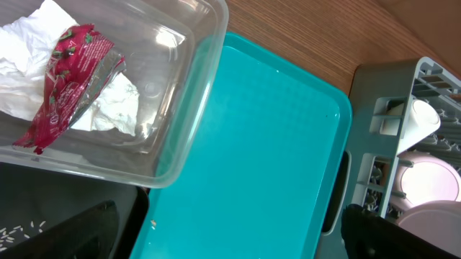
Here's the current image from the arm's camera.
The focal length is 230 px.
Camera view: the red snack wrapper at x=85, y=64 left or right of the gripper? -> From what I can see, left.
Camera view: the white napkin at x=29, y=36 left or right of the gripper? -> From what I can see, left.
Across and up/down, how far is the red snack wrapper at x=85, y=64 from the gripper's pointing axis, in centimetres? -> You'd move 13.3 cm to the left and 3.3 cm up.
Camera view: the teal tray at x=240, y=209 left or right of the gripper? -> From what I can see, right.
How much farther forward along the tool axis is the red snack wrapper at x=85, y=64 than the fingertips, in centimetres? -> That'd be 14.5 cm.
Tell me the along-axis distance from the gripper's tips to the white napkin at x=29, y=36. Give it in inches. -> Approx. 6.4 in.
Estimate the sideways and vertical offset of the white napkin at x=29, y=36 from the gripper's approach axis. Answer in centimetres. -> To line the gripper up with the white napkin at x=29, y=36 in its own frame, it should move 18.8 cm to the left and 5.6 cm up.
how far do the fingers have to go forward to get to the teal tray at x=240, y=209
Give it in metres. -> I'd say 0.197 m.
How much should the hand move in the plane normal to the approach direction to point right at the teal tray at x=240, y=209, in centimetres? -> The alignment correction needed for the teal tray at x=240, y=209 in the gripper's frame is 1.4 cm to the right and 19.5 cm down.
